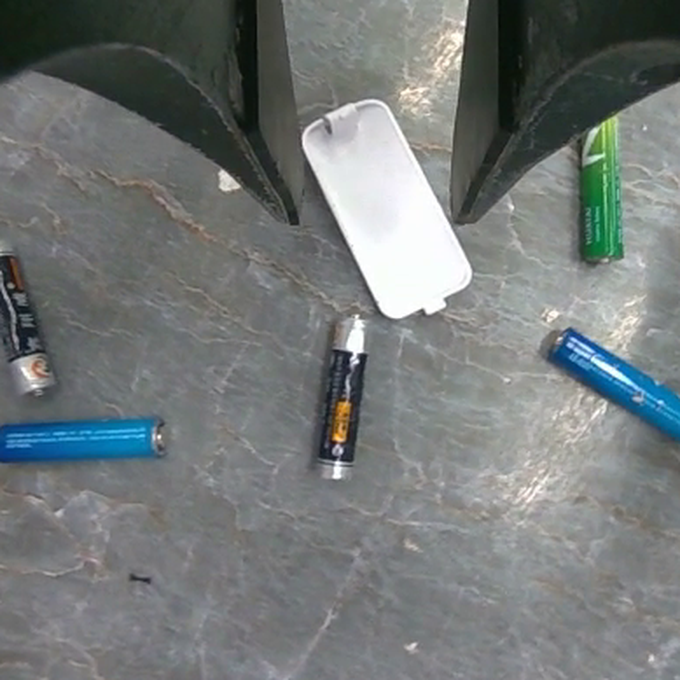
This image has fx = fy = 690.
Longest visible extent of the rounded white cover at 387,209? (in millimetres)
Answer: 64 millimetres.
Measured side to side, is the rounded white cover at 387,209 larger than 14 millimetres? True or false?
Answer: True.
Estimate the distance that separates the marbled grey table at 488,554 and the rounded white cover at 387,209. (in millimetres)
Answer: 98 millimetres.
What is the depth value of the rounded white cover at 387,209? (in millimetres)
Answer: 192 millimetres.
